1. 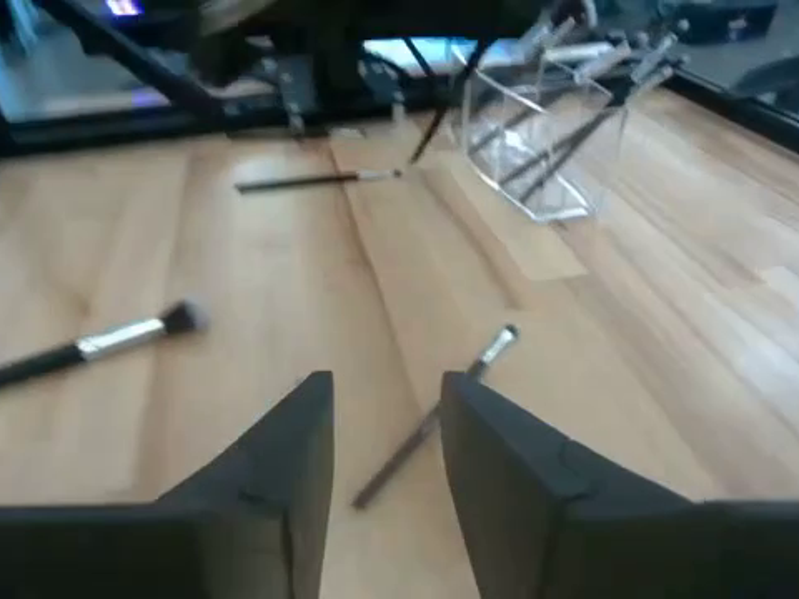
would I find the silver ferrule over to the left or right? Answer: left
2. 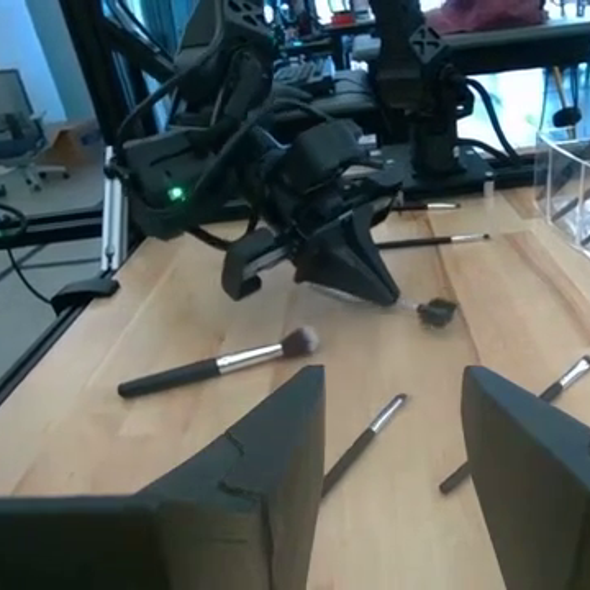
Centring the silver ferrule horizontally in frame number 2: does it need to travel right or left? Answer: left
